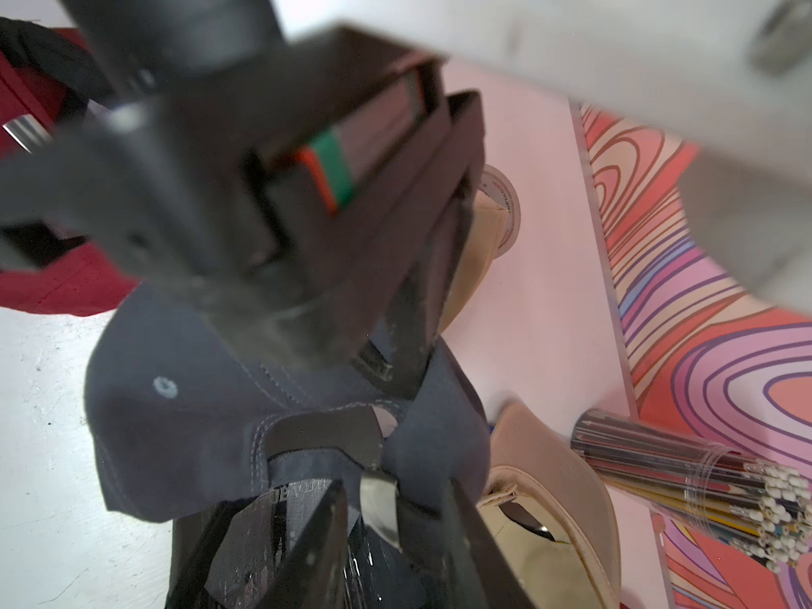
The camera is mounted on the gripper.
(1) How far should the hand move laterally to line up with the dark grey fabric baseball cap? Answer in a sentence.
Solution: It comes to 8.3 cm left.
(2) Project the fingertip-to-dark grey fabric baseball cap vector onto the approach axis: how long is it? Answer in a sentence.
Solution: The dark grey fabric baseball cap is 3.8 cm ahead.
